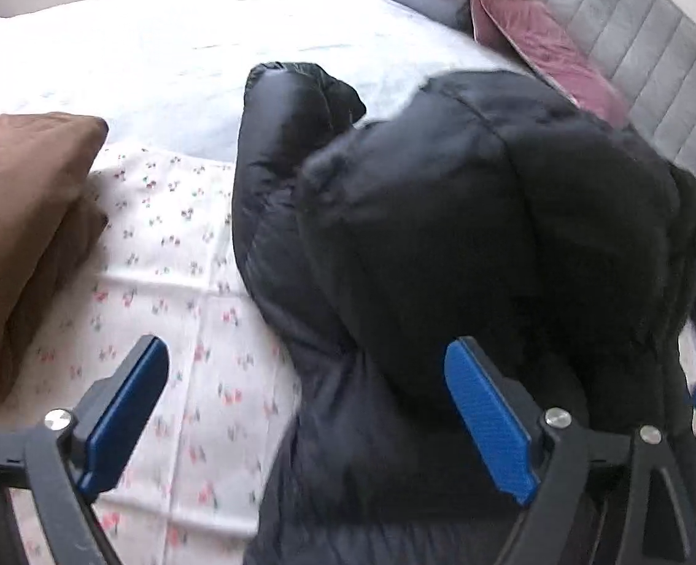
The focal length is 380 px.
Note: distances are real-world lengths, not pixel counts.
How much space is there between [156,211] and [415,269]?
0.870 feet

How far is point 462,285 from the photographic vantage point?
16.8 centimetres

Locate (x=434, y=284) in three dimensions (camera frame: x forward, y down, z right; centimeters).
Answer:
(16.8, 0.1, 3.9)

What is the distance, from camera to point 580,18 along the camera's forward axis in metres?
1.036

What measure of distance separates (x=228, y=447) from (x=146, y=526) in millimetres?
80

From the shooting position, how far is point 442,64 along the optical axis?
865mm

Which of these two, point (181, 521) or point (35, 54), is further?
point (35, 54)

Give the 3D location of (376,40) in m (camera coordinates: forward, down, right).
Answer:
(0.830, -0.616, 0.089)

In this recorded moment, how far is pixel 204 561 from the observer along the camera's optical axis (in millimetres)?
177

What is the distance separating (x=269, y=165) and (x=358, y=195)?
11.4cm

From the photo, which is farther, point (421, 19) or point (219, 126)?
point (421, 19)

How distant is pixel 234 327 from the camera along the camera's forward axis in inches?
10.76

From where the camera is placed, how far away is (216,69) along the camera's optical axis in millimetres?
568

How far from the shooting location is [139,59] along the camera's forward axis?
0.534 meters

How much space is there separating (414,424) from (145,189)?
322 mm

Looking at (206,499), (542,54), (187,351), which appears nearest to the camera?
(206,499)

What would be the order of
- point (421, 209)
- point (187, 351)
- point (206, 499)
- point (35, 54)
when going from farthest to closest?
1. point (35, 54)
2. point (187, 351)
3. point (206, 499)
4. point (421, 209)

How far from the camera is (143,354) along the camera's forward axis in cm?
9.3

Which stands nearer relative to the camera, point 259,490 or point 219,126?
point 259,490

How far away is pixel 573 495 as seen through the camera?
53mm

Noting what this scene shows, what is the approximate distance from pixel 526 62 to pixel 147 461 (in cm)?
142.6

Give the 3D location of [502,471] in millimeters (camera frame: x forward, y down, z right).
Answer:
(78, 46, 38)

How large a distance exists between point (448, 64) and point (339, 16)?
0.343 metres
